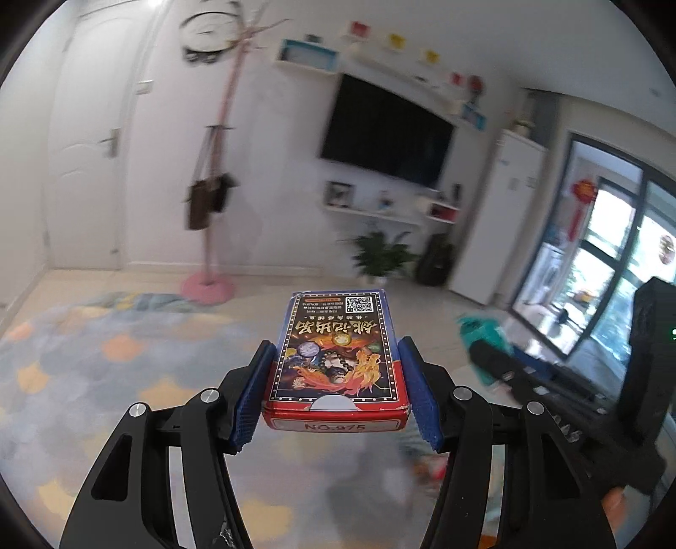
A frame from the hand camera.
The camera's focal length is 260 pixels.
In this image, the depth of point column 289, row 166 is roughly 5 feet.
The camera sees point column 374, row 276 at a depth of 6 feet.
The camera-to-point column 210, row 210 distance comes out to 4 feet.
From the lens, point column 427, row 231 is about 7 feet away.
